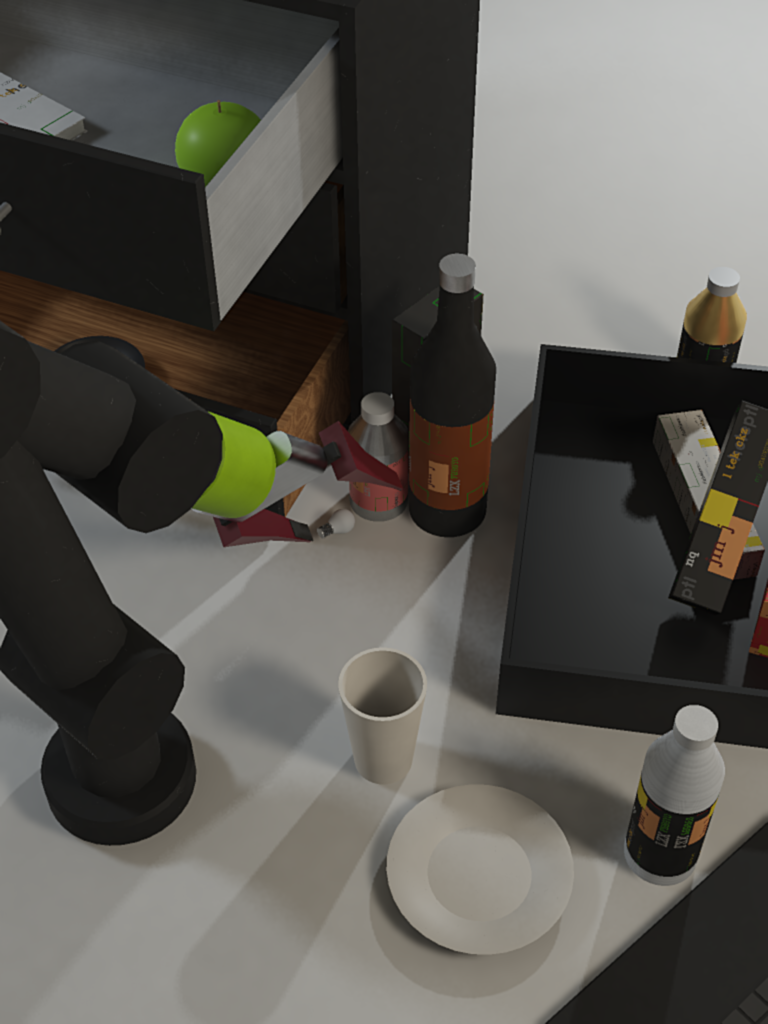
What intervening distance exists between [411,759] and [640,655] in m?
0.238

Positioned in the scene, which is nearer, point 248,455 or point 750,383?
point 248,455

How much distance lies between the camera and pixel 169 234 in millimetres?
1060

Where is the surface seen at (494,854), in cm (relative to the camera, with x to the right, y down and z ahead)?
(8.9, 27.6, 117.7)

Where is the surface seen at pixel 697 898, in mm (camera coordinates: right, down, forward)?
(245, 302, 1142)

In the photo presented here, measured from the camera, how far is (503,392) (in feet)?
5.045

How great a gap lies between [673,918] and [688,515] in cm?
41.7

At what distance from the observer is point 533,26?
2.020 meters

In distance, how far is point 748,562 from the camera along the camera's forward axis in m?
1.348

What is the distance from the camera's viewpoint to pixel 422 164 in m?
1.407

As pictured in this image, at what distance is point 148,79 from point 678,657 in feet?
2.344

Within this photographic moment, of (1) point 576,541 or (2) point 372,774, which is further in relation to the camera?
(1) point 576,541

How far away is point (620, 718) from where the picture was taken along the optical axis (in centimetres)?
124.6

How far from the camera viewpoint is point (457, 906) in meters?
1.148

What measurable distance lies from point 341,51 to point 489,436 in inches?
14.38

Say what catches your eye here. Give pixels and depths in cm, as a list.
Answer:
- plate [480, 869]: 116.9 cm
- bottle [386, 448]: 135.0 cm

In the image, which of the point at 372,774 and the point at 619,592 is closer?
the point at 372,774

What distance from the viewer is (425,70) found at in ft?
4.380
